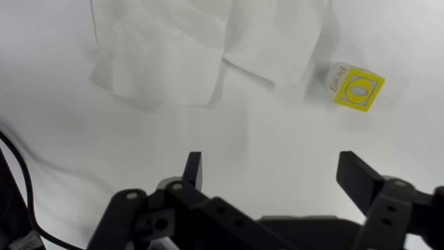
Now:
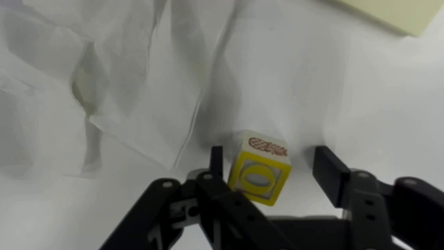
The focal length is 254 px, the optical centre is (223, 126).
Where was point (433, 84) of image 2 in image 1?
out of view
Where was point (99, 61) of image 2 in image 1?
[241, 9]
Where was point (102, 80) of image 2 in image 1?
[241, 23]
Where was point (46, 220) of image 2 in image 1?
[165, 147]
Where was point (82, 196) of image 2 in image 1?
[200, 124]
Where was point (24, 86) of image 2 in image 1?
[176, 32]
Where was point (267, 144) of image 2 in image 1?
[360, 69]
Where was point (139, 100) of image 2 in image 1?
[267, 38]
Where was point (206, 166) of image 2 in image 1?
[305, 93]
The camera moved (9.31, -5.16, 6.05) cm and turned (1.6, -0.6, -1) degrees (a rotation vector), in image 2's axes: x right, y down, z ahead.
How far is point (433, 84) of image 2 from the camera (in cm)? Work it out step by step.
Match in image 1: out of view, so can't triangulate
Depth by eye: about 14.4 cm
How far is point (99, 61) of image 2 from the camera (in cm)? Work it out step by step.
Match in image 1: (241, 9)
Lens distortion: small
Corrected for the turn = (241, 9) rotated by (-1.6, 0.6, 1) degrees = (245, 18)
Parallax in x = 245 - 99 = 146 px
Pixels from centre = 245 - 223 = 22 px
Depth = (focal length * move right - pixels from centre * move ahead) / parallax = (254 * 9.31 - 22 * 6.05) / 146 = (2364.74 - 133.1) / 146 = 2231.64 / 146 = 15.3 cm
